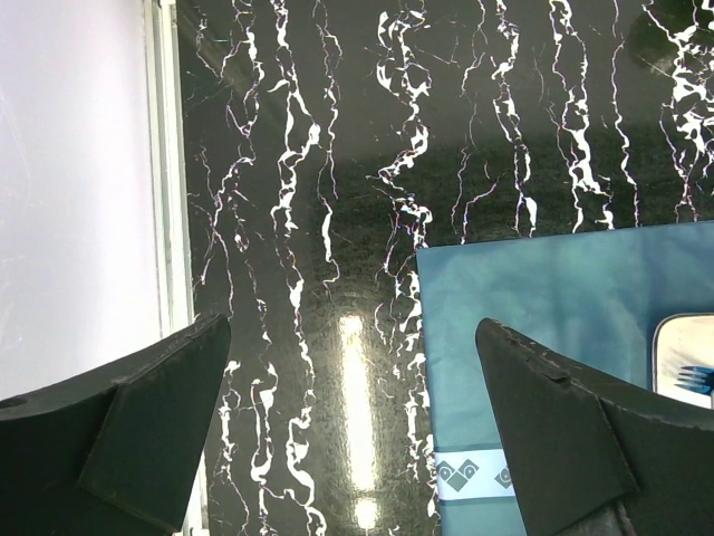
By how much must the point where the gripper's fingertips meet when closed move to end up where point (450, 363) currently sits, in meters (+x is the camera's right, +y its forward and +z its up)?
(0.090, 0.268, -0.068)

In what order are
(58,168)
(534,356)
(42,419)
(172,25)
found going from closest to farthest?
(42,419)
(534,356)
(58,168)
(172,25)

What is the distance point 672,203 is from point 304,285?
0.354 meters

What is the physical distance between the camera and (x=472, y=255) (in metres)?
0.416

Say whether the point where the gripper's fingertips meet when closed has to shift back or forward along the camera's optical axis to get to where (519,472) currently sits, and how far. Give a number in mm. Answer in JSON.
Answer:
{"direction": "back", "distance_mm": 36}

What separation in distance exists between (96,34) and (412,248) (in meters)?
0.368

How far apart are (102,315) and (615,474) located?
0.430 meters

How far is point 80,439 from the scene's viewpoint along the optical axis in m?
0.071

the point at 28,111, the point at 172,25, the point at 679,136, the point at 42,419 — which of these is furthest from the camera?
the point at 172,25

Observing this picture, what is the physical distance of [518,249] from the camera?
41.1 cm

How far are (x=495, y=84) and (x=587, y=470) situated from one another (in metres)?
0.413

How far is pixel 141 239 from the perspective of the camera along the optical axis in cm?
46.1

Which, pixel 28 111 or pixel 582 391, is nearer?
pixel 582 391

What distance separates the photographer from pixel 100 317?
397mm

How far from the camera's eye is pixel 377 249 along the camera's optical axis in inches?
16.91

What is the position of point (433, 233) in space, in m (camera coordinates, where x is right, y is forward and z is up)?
(0.073, 0.423, 0.037)

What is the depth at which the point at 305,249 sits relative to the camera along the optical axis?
0.439 meters

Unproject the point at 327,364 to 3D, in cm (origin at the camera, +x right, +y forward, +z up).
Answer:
(-3.1, 43.3, -9.2)

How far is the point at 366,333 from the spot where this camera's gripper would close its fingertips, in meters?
0.283

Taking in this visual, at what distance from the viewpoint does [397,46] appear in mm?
432

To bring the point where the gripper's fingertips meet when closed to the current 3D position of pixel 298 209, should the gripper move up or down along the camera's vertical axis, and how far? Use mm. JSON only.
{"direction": "up", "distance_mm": 83}

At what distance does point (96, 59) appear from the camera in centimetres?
41.1

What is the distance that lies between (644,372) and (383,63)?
385mm

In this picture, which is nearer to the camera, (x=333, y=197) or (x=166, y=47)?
(x=333, y=197)

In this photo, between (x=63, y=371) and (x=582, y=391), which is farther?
(x=63, y=371)

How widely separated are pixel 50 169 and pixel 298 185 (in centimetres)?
21.0

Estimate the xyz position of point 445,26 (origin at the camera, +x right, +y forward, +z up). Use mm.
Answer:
(86, 426, 243)
